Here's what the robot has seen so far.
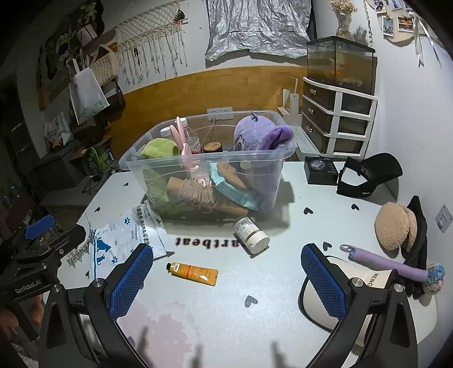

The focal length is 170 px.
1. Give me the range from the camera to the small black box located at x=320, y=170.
Around 48.8 cm.
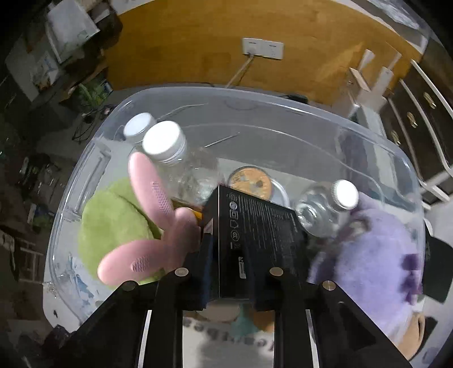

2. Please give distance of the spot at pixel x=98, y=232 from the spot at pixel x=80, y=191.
It's about 7.8 cm.
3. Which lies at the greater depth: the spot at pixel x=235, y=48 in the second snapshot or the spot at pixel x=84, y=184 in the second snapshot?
The spot at pixel x=235, y=48 in the second snapshot is further away.
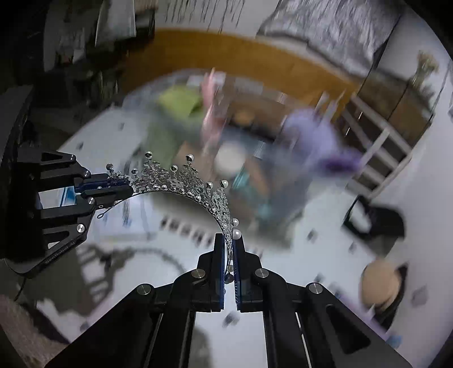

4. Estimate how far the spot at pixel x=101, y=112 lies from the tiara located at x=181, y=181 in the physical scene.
Around 119.0 cm, point to point.
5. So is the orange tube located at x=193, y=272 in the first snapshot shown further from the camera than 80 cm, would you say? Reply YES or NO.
NO.
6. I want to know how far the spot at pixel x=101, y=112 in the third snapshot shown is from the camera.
85.1 cm.
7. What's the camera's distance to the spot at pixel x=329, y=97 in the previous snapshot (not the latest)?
The camera is 64.0 cm from the spot at pixel x=329, y=97 in the previous snapshot (not the latest).
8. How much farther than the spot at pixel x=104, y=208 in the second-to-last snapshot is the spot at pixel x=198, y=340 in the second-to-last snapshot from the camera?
by 11.1 cm
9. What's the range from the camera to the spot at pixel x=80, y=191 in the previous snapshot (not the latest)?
Roughly 16.0 cm from the viewpoint.
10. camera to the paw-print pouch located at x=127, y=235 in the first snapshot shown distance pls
Looks like 42.4 cm.
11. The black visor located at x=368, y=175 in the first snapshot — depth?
Somewhere near 47.0 cm.
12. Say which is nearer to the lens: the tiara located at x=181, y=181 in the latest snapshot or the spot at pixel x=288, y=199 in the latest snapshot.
The tiara located at x=181, y=181 in the latest snapshot is closer.
